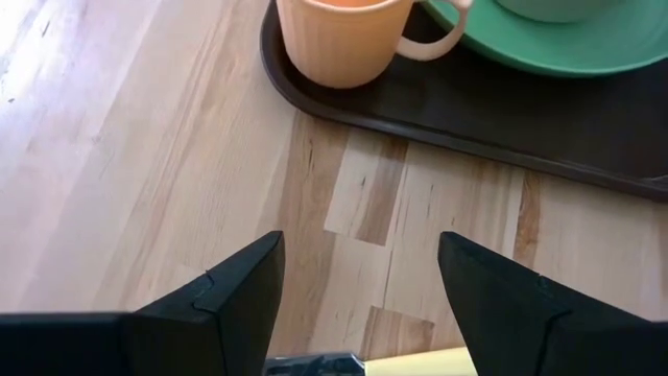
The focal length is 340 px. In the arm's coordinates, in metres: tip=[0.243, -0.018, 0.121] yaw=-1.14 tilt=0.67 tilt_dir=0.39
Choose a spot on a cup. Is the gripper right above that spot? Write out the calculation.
Cup: pixel (344, 40)
Going straight down, the gripper lands at: (346, 276)
Offset right in the picture ≈ -0.004 m
Offset up in the picture ≈ 0.125 m
Picture right, in the arm's axes = (cos(yaw), sin(yaw)) = (cos(-1.14), sin(-1.14)) = (0.418, -0.909)
Picture up, in the arm's axes = (-sin(yaw), cos(yaw)) = (0.909, 0.418)
Move = offset right × picture right + offset up × picture up = -0.004 × (0.418, -0.909) + 0.125 × (0.909, 0.418) = (0.112, 0.056) m
New position = tip + move = (0.243, -0.018) + (0.112, 0.056) = (0.355, 0.038) m
Distance to move = √(0.112² + 0.056²) = 0.125 m
Lined up (within 0.02 m)? 0.125 ≥ 0.02, so no
